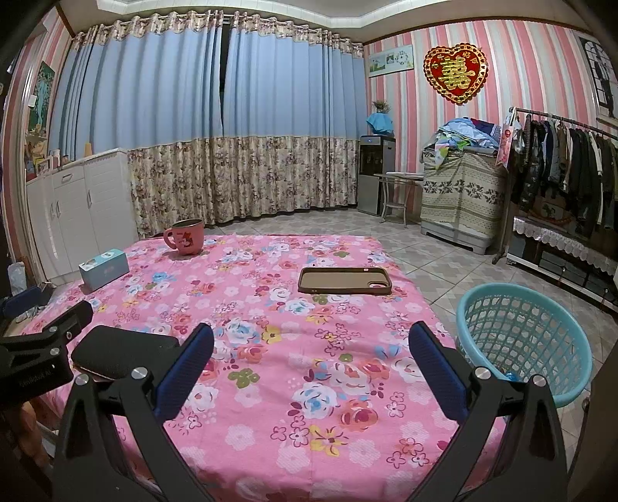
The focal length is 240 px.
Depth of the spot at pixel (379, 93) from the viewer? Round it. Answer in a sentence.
Looking through the camera, the spot at pixel (379, 93) is about 2.6 meters away.
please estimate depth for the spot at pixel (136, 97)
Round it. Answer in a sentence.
The camera sees the spot at pixel (136, 97) at a depth of 1.5 meters.
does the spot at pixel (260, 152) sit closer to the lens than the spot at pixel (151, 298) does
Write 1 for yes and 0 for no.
0
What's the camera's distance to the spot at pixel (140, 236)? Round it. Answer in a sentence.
The depth of the spot at pixel (140, 236) is 1.9 meters.
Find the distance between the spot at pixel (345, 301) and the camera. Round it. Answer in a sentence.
The spot at pixel (345, 301) has a depth from the camera of 0.3 meters.
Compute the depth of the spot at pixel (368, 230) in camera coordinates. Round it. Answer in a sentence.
The spot at pixel (368, 230) is at a depth of 2.3 meters.
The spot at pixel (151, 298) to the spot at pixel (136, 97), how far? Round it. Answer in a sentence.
The distance separating the spot at pixel (151, 298) and the spot at pixel (136, 97) is roughly 2.4 meters.
